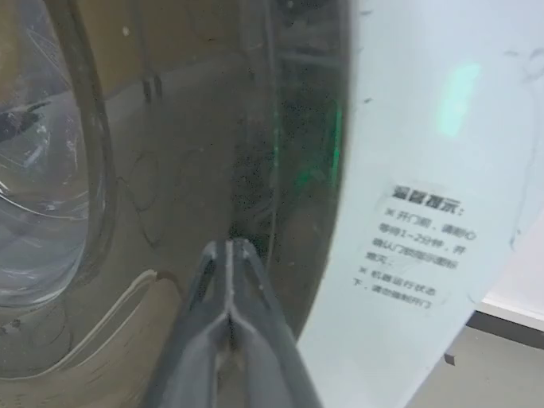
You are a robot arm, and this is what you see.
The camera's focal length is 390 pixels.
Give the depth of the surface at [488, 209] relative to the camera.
126 millimetres
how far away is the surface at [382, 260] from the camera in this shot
142 millimetres
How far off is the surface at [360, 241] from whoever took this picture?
140 millimetres
